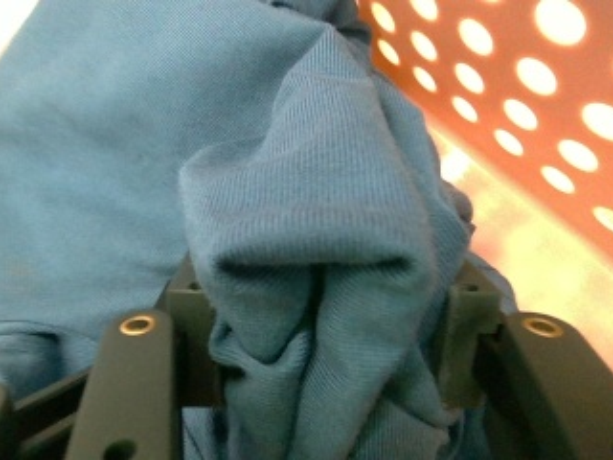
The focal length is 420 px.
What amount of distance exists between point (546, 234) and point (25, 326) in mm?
144

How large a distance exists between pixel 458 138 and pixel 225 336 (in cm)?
9.8

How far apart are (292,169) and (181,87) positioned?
4.5 centimetres

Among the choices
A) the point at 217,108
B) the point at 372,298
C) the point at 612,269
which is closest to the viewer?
the point at 372,298

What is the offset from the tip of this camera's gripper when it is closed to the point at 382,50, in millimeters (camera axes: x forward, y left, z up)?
(17, -21, 62)

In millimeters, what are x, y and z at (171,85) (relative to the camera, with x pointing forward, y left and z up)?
(93, 31, 33)

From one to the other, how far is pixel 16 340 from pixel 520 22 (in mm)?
130

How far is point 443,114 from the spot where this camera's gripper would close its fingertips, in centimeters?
5.9

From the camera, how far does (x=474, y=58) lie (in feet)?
0.31

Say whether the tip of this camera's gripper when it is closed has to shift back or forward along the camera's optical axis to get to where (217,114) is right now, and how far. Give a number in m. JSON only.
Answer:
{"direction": "back", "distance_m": 0.020}

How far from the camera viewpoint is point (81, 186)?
114mm

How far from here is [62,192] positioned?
0.12m

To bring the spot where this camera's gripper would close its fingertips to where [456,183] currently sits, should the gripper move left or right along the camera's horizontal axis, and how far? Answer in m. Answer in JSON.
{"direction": "right", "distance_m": 0.043}

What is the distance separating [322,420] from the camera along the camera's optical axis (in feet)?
0.23

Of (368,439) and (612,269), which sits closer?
(368,439)

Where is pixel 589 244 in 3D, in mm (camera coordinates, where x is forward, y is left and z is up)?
(117, -76, -4)

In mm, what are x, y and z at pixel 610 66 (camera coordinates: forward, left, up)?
(68, -48, 26)

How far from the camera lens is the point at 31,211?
4.77 inches

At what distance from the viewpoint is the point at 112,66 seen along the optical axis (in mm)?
100

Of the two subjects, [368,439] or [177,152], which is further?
[177,152]

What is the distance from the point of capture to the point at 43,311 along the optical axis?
0.11 meters

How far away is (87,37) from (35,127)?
0.03 meters

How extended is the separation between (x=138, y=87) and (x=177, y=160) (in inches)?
0.76

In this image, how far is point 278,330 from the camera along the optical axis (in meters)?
0.07

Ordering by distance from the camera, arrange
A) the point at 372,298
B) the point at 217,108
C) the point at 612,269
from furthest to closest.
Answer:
the point at 612,269 → the point at 217,108 → the point at 372,298

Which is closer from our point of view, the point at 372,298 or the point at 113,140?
the point at 372,298

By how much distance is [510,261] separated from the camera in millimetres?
122
